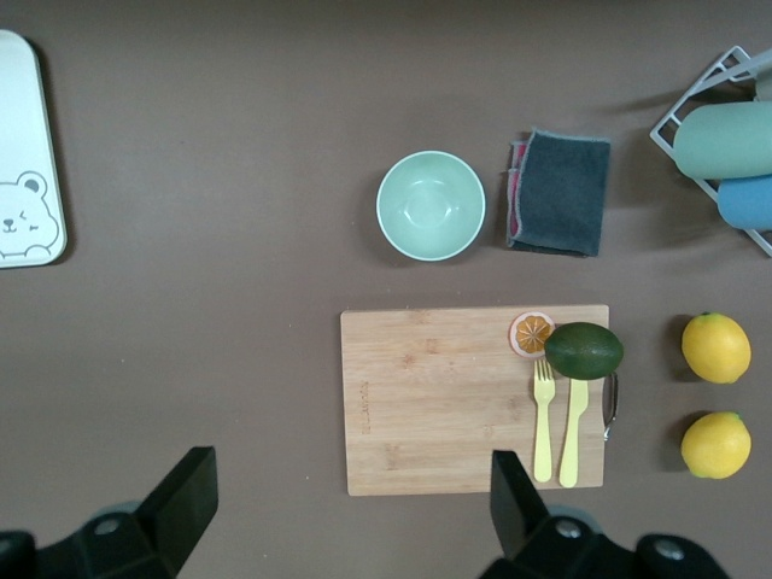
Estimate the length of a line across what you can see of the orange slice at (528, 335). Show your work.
Actual span ≈ 5.7 cm
Opposite edges: (521, 355), (538, 311)
Span in the image = √((538 - 521)² + (355 - 311)²) = 47 px
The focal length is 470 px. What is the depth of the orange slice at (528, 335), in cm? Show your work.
Distance from the camera = focal length × actual span / span in the image = 470 × 5.7 / 47 = 57.0 cm
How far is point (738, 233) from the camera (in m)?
0.573
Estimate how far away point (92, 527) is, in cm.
10.5
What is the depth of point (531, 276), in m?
0.577
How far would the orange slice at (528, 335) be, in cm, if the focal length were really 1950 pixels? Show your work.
Distance from the camera = focal length × actual span / span in the image = 1950 × 5.7 / 47 = 236.5 cm
